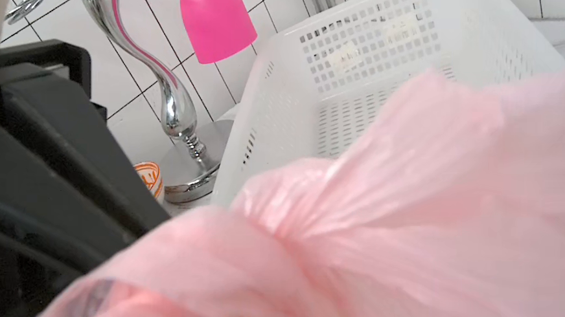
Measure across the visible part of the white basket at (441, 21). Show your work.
Real span: about 27.0 cm
Edge pixels: (234, 123), (518, 9)
Apparent span = sqrt((518 - 234)^2 + (123 - 9)^2) = 306 px
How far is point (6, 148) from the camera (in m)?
0.098
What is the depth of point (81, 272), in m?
0.092
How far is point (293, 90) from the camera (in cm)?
58.4
